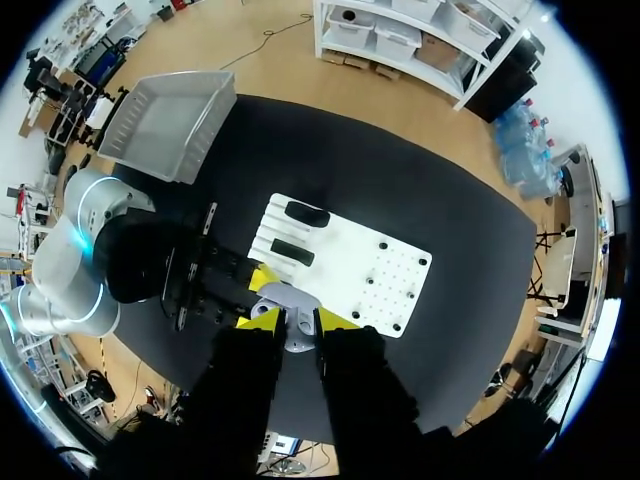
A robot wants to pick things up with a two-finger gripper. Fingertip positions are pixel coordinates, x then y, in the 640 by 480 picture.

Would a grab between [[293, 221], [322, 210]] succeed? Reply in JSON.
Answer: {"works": false, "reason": "finger_hits_object"}

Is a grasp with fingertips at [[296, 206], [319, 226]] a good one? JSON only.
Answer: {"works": false, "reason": "too_narrow"}

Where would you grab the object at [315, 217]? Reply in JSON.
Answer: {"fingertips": [[302, 230], [312, 202]]}

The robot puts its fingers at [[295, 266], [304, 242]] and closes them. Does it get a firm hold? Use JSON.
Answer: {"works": true}

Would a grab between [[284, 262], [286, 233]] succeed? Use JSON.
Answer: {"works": true}

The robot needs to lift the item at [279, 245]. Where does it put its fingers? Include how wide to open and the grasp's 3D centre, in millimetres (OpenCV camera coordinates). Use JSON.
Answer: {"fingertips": [[288, 264], [298, 239]], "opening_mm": 42, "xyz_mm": [-20, 29, 325]}

